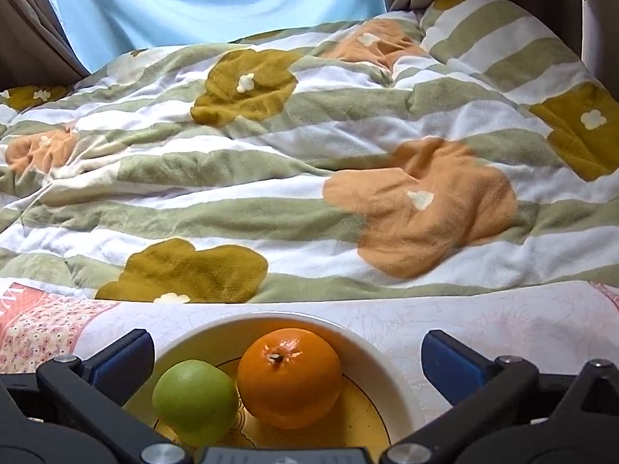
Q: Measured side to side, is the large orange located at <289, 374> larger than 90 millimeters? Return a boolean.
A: False
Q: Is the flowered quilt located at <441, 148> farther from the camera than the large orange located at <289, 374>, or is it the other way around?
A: The flowered quilt
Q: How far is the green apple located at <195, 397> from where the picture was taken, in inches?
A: Around 9 inches
